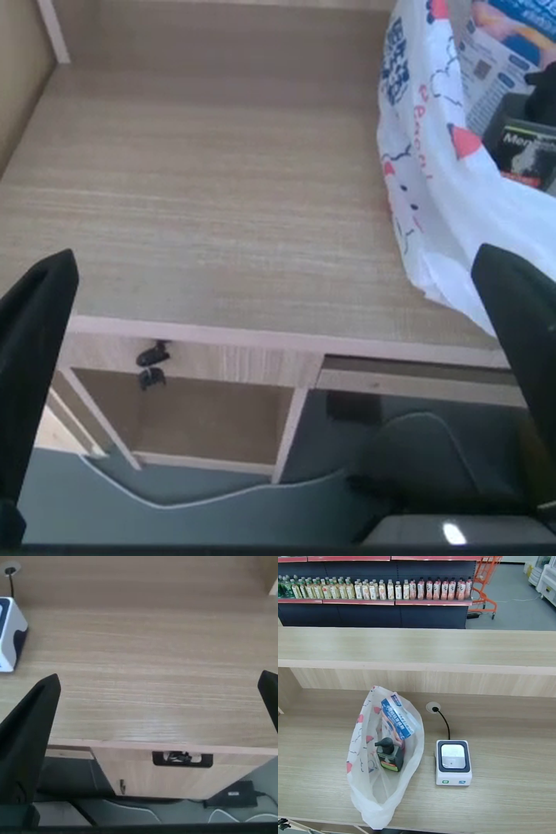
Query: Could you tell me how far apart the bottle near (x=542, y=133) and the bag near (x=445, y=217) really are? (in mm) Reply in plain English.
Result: Around 99 millimetres.
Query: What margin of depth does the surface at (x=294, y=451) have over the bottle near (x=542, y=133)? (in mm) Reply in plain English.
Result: My estimate is 617 millimetres.
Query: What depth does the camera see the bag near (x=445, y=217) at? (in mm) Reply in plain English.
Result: Around 393 millimetres.
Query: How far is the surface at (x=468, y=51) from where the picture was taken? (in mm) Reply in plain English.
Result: Depth: 476 millimetres.
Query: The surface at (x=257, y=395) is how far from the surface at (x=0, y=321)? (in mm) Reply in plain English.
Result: It's about 892 millimetres.
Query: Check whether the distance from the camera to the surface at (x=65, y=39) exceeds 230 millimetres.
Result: Yep
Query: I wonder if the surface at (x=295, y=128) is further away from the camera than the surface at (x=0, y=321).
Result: Yep
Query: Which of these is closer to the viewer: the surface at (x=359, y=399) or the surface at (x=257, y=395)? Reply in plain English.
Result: Looks like the surface at (x=257, y=395).
